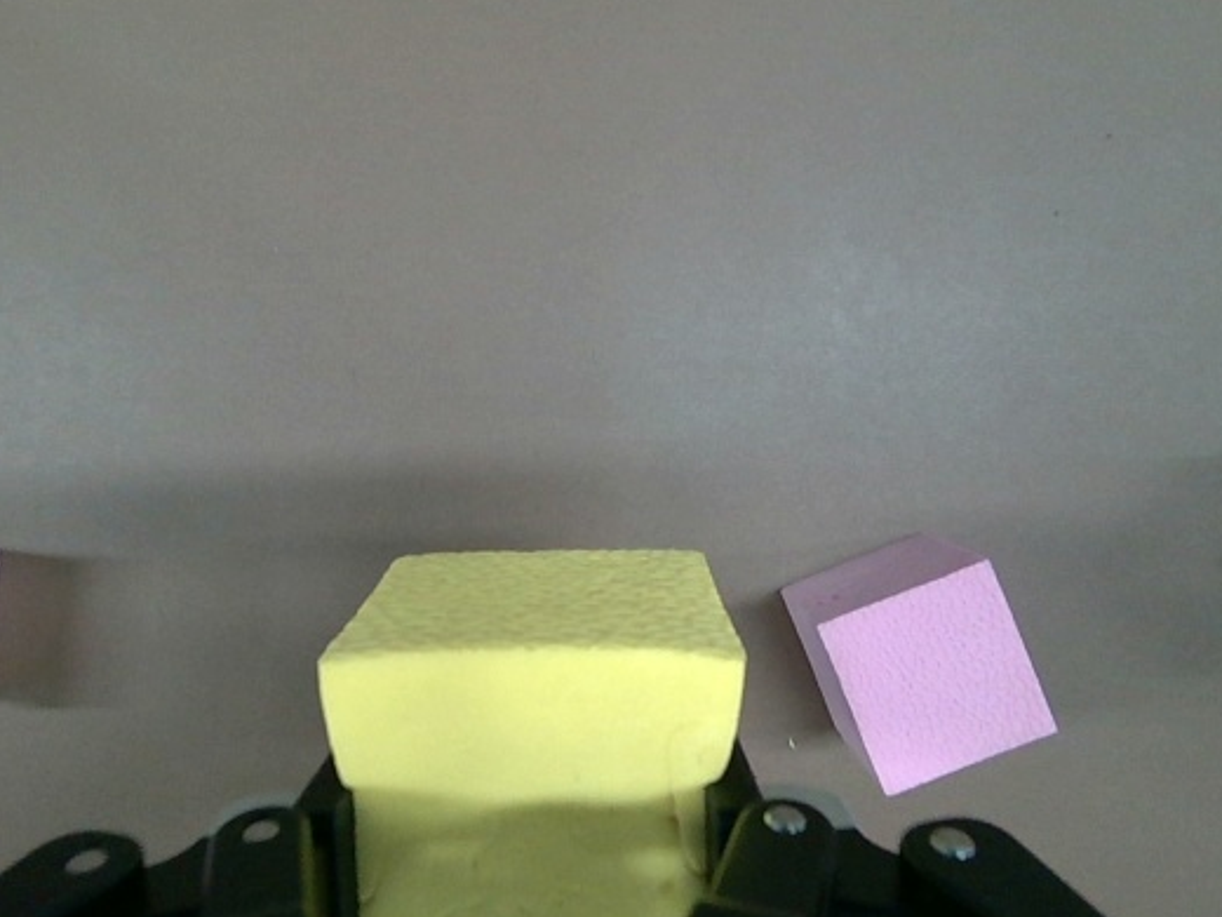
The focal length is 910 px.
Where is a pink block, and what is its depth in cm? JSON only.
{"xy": [910, 633], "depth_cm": 29.2}
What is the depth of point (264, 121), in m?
0.361
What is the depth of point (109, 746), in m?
0.359
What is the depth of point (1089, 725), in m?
0.349
